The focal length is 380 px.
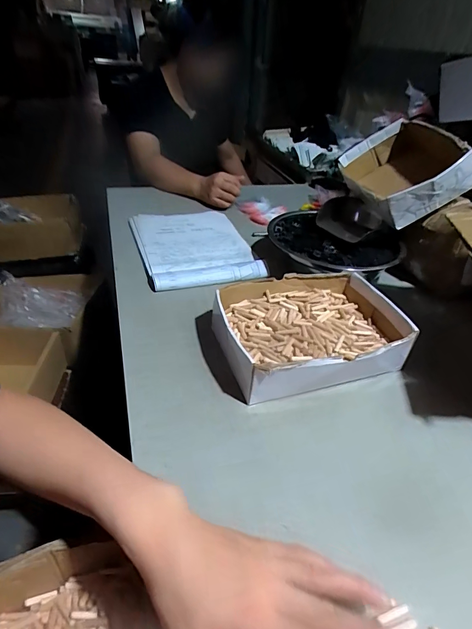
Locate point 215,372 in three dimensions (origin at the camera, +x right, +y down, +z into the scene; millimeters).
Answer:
(-27, 75, 486)

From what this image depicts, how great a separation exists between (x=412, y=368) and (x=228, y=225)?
486mm

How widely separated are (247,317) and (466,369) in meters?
0.316

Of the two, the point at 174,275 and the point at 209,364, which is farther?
the point at 174,275

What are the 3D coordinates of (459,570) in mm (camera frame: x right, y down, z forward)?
(199, 228, 336)

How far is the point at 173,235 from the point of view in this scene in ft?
2.530

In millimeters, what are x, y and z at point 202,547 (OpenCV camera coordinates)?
(-24, 167, 270)

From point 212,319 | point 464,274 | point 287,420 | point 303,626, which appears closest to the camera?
point 303,626

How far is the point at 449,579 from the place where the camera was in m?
0.330

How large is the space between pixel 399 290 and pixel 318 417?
14.42 inches

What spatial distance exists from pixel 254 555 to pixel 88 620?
18.9 centimetres

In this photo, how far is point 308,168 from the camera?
1277mm

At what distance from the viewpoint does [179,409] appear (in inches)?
17.15

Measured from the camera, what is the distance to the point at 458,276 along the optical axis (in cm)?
64.3

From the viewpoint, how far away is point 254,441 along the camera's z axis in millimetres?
417

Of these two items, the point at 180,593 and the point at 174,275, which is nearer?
the point at 180,593

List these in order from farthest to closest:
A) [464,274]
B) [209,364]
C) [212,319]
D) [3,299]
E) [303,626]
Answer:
1. [3,299]
2. [464,274]
3. [212,319]
4. [209,364]
5. [303,626]

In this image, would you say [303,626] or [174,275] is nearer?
[303,626]

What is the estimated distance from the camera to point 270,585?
0.265 m

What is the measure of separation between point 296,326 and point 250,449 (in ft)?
0.601

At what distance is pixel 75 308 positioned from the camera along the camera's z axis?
1002mm

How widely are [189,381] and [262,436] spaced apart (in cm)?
11.5

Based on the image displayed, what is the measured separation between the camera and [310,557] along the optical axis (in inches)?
11.54
